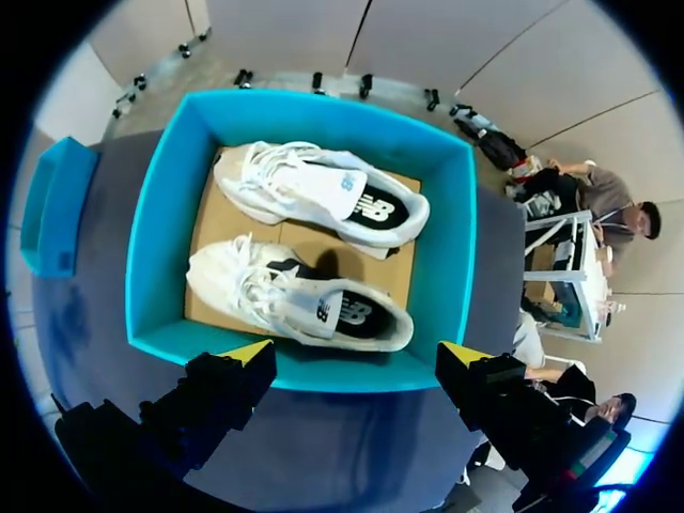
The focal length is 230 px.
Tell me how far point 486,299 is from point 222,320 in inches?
18.85

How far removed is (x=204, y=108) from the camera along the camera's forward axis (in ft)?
0.607

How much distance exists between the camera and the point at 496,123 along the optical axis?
4.348 feet

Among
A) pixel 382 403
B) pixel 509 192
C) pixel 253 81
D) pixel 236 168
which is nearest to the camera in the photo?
pixel 236 168

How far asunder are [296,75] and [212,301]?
62.39 inches

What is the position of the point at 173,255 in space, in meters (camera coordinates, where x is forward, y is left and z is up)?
(0.231, 0.248, 0.010)

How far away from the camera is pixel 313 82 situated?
3.380 feet

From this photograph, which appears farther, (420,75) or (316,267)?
(420,75)

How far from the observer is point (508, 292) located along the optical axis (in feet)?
1.376

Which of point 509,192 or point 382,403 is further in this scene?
point 509,192

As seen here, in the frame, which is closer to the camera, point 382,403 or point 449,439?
point 382,403

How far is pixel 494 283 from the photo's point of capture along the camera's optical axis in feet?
1.342

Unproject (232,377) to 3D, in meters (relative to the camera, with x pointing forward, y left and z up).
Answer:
(0.065, 0.045, -0.041)

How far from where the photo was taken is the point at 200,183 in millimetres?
266

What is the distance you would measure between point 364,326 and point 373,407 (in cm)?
18.0

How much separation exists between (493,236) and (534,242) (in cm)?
93.3

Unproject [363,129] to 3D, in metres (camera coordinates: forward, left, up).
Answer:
(0.247, -0.009, 0.167)

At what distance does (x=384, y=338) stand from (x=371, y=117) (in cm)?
25.4

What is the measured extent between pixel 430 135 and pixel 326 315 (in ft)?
0.793

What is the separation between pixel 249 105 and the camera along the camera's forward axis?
0.646 feet

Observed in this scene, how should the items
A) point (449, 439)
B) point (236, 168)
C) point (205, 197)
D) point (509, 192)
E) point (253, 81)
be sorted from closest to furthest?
1. point (236, 168)
2. point (205, 197)
3. point (449, 439)
4. point (253, 81)
5. point (509, 192)

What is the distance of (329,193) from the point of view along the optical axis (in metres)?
0.229

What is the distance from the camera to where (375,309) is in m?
0.291
